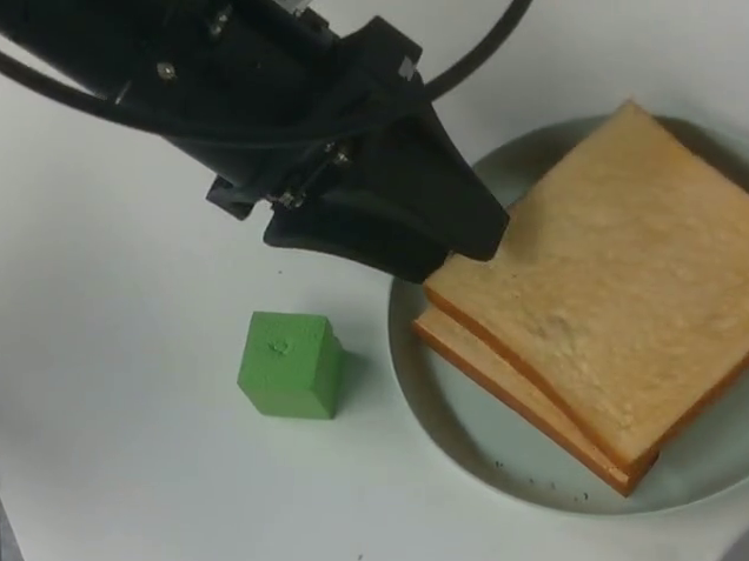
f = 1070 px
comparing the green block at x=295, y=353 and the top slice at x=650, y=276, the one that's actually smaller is the green block.
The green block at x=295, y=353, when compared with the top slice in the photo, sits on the left.
